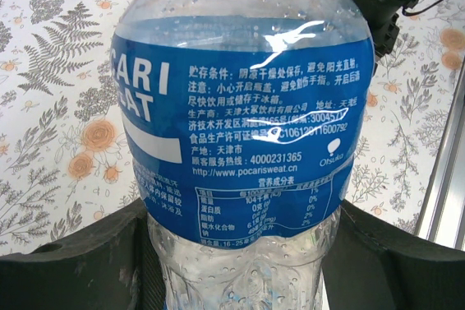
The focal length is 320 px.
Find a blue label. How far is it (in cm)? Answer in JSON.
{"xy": [241, 138], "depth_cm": 6.1}
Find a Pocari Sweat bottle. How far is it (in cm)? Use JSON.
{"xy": [243, 56], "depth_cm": 5.5}
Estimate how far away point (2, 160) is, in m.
0.37
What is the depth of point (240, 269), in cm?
8.7
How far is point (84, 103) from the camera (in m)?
0.41
